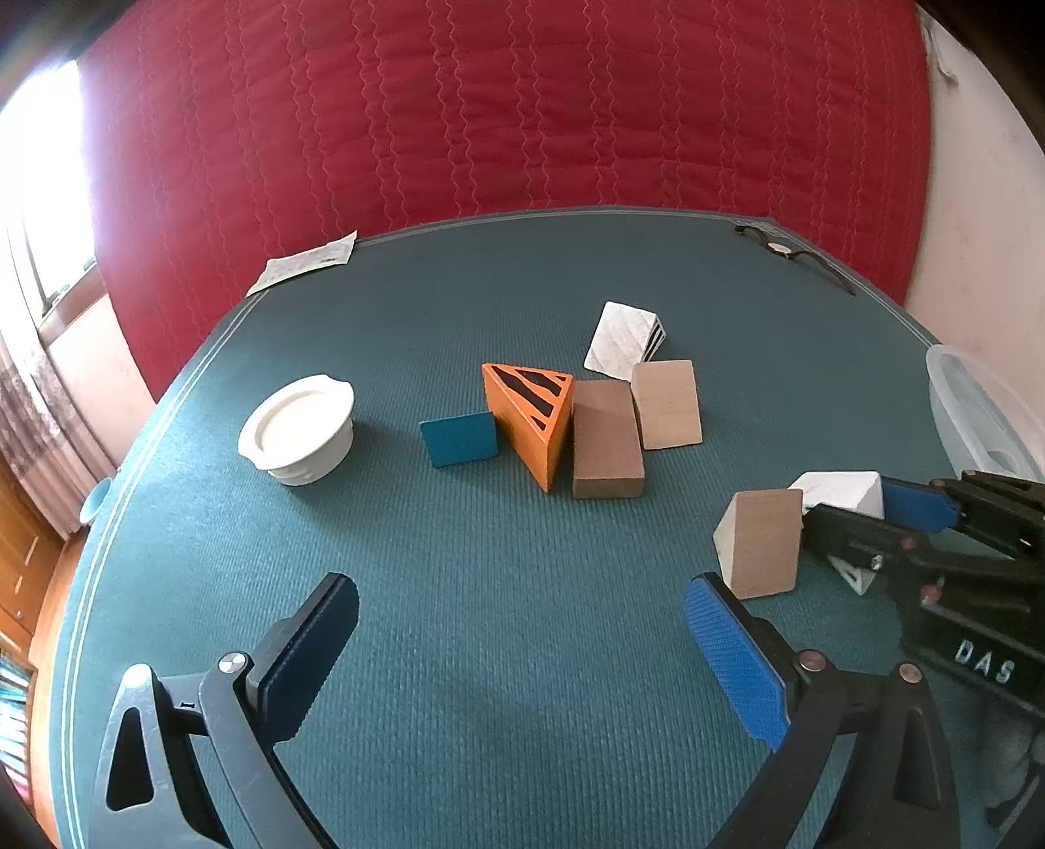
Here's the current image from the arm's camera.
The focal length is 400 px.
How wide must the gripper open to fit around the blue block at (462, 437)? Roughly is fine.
~3 cm.
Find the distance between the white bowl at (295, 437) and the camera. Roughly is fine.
~16 cm.
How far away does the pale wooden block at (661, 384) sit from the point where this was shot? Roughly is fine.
~17 cm.
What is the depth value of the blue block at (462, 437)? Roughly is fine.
~16 cm.
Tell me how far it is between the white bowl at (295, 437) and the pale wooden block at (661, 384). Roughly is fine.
~17 cm.
